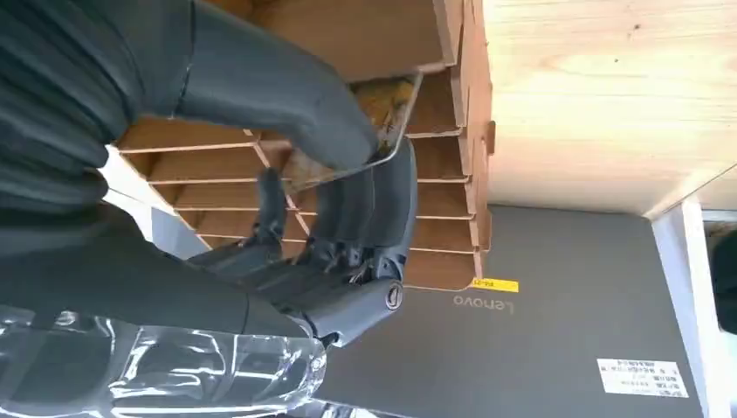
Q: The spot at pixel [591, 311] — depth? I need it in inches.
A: ~13.8in
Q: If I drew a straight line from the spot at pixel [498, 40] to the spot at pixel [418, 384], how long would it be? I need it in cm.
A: ~29.2cm
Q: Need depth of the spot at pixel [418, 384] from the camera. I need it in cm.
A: ~34.7cm
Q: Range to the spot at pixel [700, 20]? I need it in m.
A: ~0.176m
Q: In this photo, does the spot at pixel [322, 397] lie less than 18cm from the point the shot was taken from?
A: no
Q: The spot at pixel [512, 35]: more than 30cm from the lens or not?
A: no
